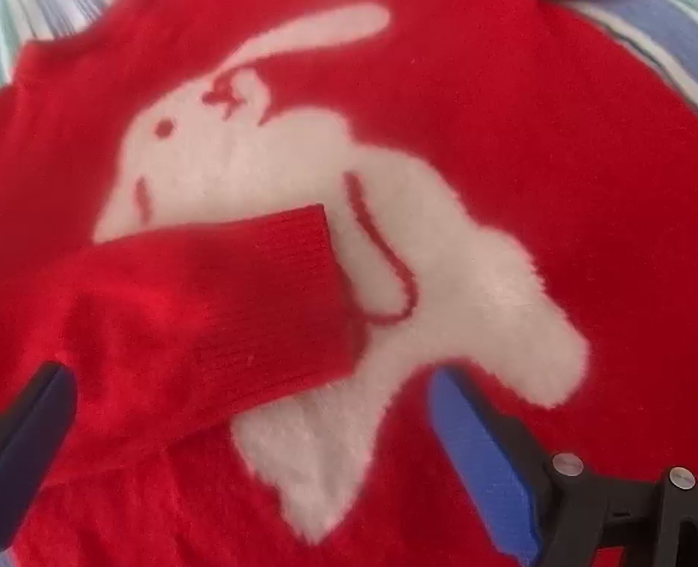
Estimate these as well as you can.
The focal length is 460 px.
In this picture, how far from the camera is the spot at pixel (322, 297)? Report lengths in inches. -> The spot at pixel (322, 297) sits about 6.1 in away.
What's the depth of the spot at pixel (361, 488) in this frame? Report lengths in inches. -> The spot at pixel (361, 488) sits about 5.3 in away.
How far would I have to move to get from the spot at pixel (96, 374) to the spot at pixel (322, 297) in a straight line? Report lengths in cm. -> Best guess: 9.1 cm.
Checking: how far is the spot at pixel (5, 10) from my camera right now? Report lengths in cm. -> The camera is 28.0 cm from the spot at pixel (5, 10).
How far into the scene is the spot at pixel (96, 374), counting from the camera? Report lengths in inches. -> Close to 6.1 in.
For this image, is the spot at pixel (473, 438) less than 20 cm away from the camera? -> yes
